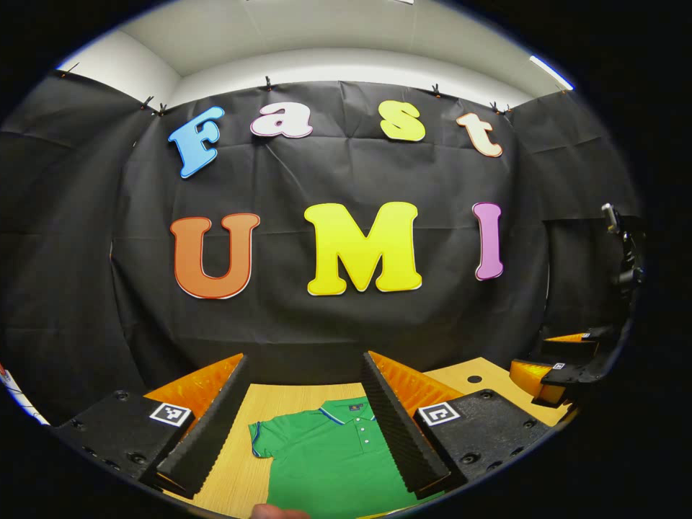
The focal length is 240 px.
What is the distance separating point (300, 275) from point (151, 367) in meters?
0.683

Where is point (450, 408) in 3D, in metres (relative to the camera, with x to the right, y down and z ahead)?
(0.044, 0.064, 0.065)

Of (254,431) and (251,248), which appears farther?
(251,248)

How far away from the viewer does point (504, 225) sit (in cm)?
73.0

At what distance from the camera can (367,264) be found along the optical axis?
0.695 meters

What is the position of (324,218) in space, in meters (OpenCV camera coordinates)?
(-0.064, -0.143, 0.686)

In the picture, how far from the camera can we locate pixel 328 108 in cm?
74.1

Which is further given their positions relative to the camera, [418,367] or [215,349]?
[418,367]

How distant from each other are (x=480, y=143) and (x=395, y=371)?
105.3 centimetres

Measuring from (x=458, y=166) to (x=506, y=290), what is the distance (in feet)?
1.868

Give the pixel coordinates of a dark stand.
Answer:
(623,245)

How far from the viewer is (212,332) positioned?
0.593m

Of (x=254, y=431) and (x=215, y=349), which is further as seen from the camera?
(x=215, y=349)

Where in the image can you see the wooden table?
(231,480)

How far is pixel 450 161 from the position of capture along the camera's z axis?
0.740 meters

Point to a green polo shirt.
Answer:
(327, 458)

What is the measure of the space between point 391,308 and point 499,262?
1.517ft

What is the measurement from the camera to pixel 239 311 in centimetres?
62.1

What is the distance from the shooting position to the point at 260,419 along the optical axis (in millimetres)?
423

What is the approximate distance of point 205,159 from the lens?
66.9cm
